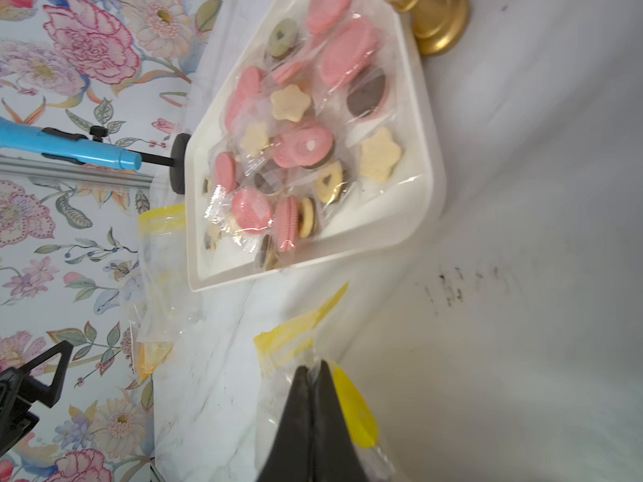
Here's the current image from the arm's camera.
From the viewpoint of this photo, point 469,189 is 13.7 cm away.
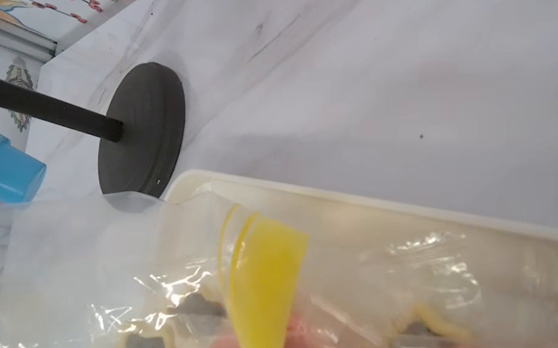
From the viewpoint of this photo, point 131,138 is 30.7 cm away.
